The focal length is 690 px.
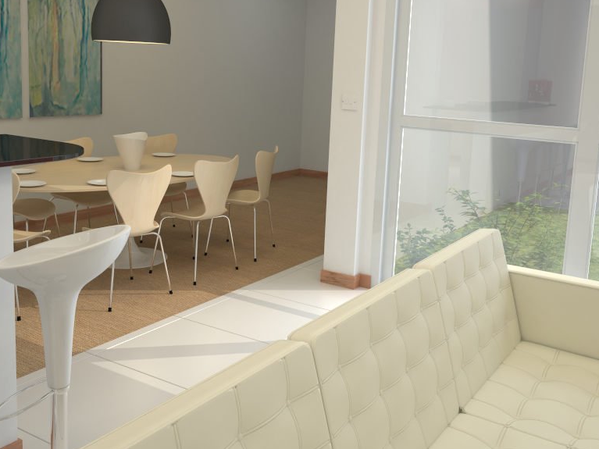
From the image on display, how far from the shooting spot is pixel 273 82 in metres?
9.20

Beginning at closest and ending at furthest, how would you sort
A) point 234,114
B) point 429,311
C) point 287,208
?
point 429,311
point 287,208
point 234,114

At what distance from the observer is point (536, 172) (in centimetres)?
436

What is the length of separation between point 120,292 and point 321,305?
138 centimetres

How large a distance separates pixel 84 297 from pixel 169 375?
1366 millimetres

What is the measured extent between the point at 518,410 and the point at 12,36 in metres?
5.17

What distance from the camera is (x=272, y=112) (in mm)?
9308

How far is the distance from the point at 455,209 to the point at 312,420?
3245mm

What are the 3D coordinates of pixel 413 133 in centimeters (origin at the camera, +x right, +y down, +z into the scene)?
(79, -63, 476)

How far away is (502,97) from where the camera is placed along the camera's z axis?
4390 mm

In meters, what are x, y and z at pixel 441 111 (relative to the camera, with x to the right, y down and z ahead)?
(0.96, -0.76, 4.62)

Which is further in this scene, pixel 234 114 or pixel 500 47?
pixel 234 114

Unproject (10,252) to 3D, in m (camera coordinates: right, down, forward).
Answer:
(-1.07, 0.10, 2.58)

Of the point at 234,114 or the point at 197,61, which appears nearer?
the point at 197,61

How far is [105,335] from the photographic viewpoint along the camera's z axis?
406cm

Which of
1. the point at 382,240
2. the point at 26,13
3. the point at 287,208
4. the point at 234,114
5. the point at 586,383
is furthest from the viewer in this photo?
the point at 234,114

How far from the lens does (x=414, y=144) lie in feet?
15.7

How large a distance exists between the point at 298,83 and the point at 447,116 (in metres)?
5.37

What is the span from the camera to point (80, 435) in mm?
2996

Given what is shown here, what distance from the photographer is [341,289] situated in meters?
5.04

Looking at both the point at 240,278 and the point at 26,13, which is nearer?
the point at 240,278

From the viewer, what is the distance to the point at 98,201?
5625mm

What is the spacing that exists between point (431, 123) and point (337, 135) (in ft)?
2.20
